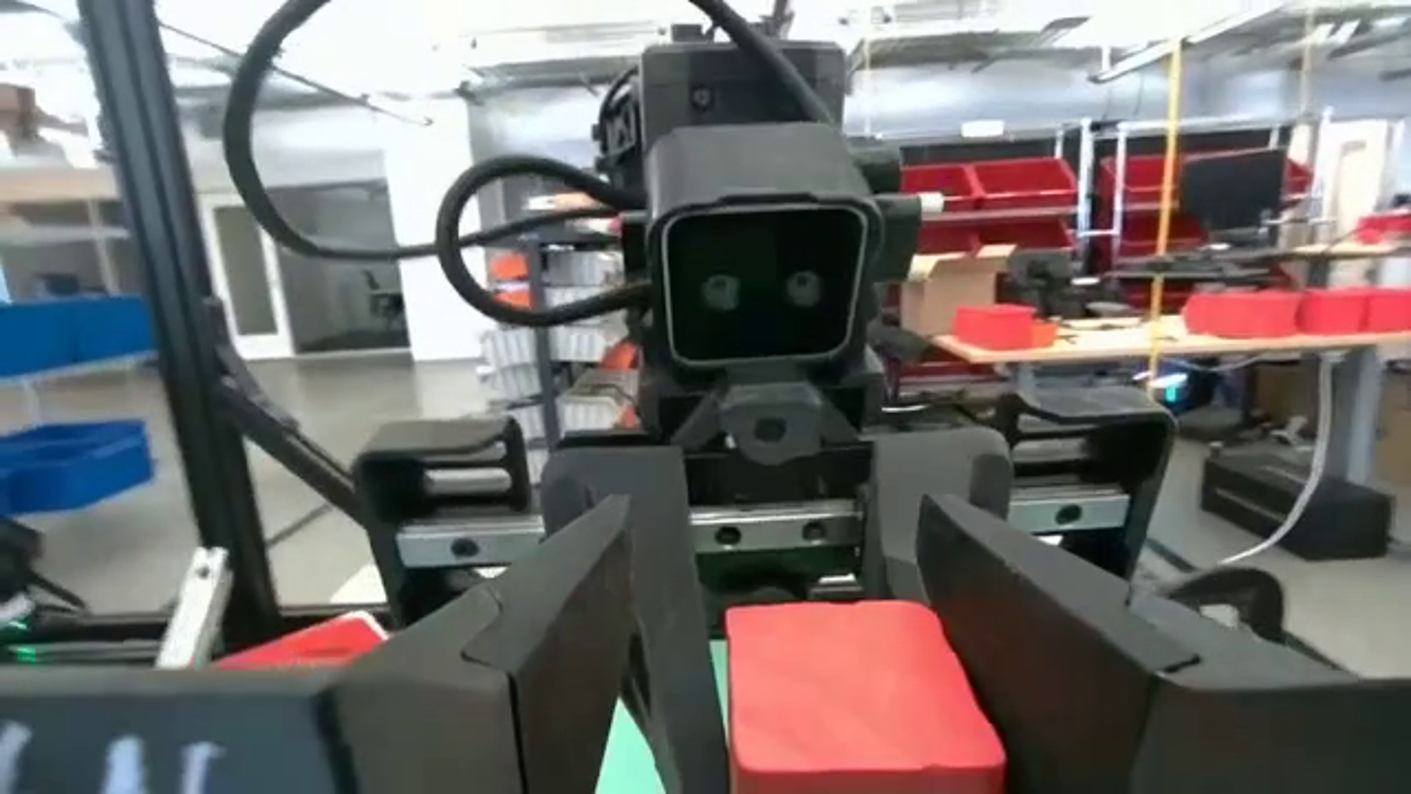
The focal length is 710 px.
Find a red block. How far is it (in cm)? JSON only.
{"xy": [860, 720], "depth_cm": 8.6}
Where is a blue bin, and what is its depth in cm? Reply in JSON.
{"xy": [71, 464], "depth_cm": 265.5}
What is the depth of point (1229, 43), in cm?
395.3
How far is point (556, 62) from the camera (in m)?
4.36
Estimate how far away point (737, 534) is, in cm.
17.9
